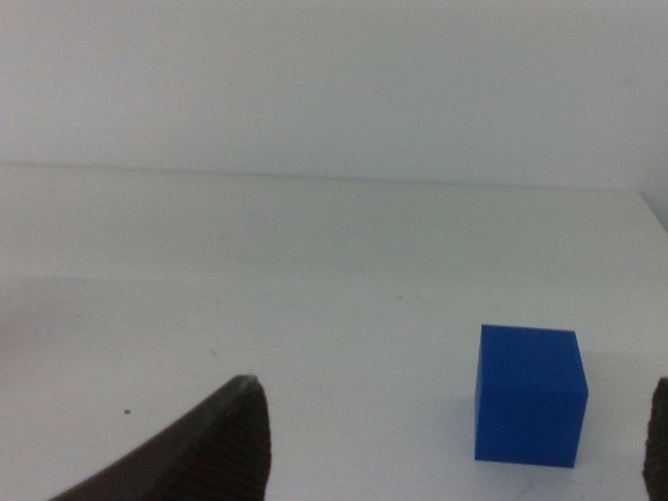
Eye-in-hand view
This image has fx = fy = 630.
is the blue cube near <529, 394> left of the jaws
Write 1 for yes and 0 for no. 0
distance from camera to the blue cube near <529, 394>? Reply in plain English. By my estimate, the blue cube near <529, 394> is 28.8 centimeters from the camera.
